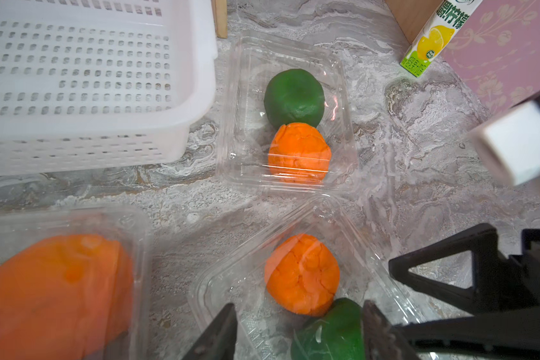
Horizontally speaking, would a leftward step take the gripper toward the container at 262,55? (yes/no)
Yes
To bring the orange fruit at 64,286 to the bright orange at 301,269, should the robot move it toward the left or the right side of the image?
Right
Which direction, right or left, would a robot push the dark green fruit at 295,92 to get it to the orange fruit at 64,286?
Left
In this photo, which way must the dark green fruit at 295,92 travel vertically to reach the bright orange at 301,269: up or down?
Down
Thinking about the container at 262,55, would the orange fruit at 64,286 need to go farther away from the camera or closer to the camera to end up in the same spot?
Farther
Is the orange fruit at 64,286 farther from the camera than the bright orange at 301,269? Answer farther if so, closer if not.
Closer
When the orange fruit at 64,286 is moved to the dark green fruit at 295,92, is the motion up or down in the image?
Up
